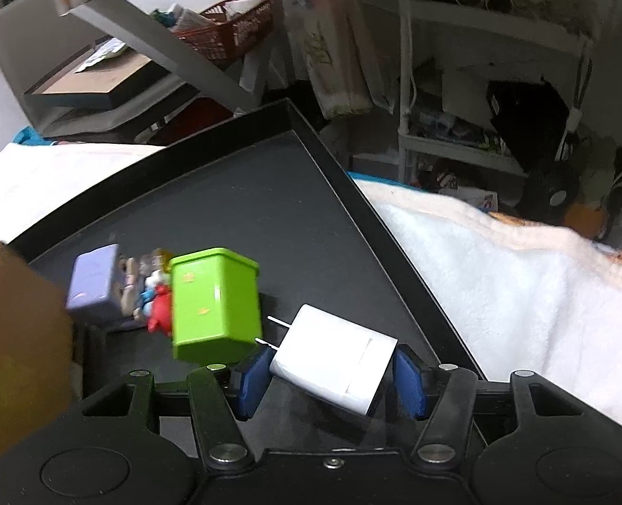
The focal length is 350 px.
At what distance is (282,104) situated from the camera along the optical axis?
0.280 m

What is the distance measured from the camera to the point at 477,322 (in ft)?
0.566

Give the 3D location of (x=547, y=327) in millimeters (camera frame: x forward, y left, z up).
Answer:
(159, -129, -40)

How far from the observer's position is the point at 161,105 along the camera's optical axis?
0.523 meters

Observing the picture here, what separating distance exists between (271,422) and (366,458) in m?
0.124

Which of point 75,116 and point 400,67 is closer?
point 400,67

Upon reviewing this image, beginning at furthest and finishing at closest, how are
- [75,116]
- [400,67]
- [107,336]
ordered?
[75,116] > [400,67] > [107,336]

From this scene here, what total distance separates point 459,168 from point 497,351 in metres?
0.570

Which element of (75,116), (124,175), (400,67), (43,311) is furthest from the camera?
(75,116)

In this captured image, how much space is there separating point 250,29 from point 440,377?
1.962 feet

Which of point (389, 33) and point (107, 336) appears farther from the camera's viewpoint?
point (389, 33)

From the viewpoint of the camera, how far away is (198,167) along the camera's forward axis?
28.9 centimetres

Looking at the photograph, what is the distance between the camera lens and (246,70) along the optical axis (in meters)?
0.591

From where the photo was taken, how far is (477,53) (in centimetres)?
54.0

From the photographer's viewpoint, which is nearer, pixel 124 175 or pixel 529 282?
pixel 529 282

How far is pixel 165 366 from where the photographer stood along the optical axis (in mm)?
191

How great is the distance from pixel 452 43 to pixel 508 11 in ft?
0.732

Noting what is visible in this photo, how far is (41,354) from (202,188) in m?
0.177

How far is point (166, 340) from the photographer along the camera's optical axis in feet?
0.661

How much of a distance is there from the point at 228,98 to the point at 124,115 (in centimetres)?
19.1

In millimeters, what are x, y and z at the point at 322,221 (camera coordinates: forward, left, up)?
(235, -8, 21)

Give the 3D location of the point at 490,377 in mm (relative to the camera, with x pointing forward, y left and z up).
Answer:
(156, -90, -63)

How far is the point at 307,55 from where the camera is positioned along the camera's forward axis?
1.702 feet
